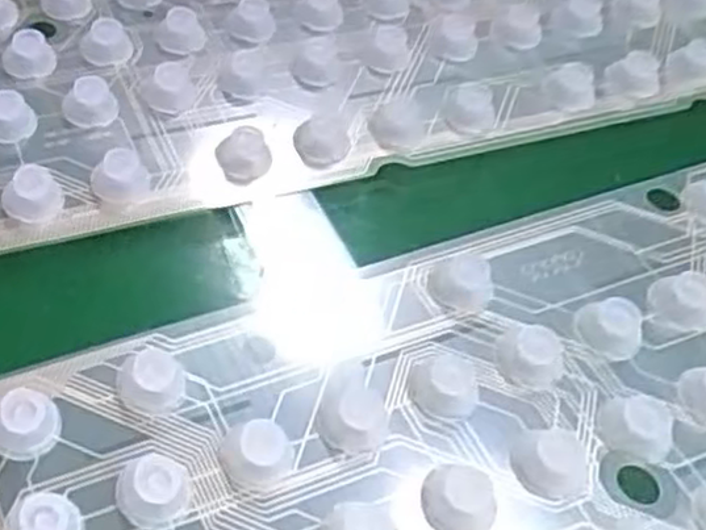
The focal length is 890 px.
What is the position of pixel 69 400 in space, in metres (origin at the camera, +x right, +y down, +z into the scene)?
(-0.049, 0.024, 0.148)

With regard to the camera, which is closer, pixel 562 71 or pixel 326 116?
pixel 326 116

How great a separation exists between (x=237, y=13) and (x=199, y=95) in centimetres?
3.0

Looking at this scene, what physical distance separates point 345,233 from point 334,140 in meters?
0.022

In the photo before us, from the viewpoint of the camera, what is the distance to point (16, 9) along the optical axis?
0.203 meters

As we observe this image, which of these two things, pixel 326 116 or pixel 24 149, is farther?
pixel 326 116

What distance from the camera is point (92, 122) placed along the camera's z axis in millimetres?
187

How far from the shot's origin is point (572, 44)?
0.790 feet

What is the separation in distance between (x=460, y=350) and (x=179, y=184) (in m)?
0.064

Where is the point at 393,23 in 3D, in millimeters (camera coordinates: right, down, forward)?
(9, -60, 229)

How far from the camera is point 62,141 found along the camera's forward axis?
182 mm

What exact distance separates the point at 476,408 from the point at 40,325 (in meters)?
0.082

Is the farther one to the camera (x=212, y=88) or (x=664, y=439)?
(x=212, y=88)

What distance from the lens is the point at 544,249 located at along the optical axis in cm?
19.6

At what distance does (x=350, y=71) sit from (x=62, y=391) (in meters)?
0.107

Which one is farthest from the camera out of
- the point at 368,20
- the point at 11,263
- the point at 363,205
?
the point at 368,20

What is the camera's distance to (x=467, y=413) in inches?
6.56

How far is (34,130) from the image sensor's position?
181 millimetres

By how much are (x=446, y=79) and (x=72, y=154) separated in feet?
0.300

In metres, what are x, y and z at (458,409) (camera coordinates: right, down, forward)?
(0.017, 0.025, 0.166)

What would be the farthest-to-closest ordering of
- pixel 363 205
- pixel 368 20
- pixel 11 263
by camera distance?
pixel 368 20 → pixel 363 205 → pixel 11 263

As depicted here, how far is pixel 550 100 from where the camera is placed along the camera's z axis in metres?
0.224

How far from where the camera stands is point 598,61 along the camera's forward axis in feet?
0.776
